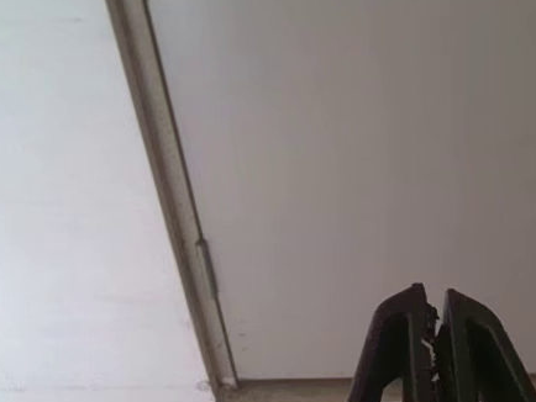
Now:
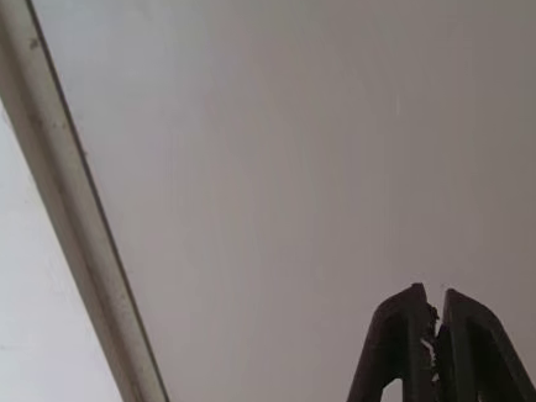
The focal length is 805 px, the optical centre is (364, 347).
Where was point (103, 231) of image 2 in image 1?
[157, 70]
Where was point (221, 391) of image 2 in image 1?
[245, 224]
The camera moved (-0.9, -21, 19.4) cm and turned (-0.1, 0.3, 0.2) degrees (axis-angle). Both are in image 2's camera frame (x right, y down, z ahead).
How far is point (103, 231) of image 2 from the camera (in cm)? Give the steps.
Same point in image 1: (157, 70)
Lens distortion: small
With the camera's turn undone = (157, 70) rotated by (0.1, -0.3, -0.2) degrees = (151, 69)
Parallax in y = 69 - 231 = -162 px
Pixels from centre = 69 - 347 = -278 px
Depth = (focal length · move down - pixels from centre · move ahead) / parallax = (805 · (-21) - (-278) · 19.4) / (-162) = (-16905 - (-5393.2)) / (-162) = -11511.8 / (-162) = 71.1 cm
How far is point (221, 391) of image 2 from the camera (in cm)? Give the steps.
Same point in image 1: (245, 224)
Lens distortion: small
With the camera's turn undone = (245, 224) rotated by (0.1, -0.3, -0.2) degrees = (240, 223)
Parallax in y = 223 - 391 = -168 px
Pixels from centre = 223 - 347 = -124 px
Depth = (focal length · move down - pixels from centre · move ahead) / parallax = (805 · (-21) - (-124) · 19.4) / (-168) = (-16905 - (-2405.6)) / (-168) = -14499.4 / (-168) = 86.3 cm
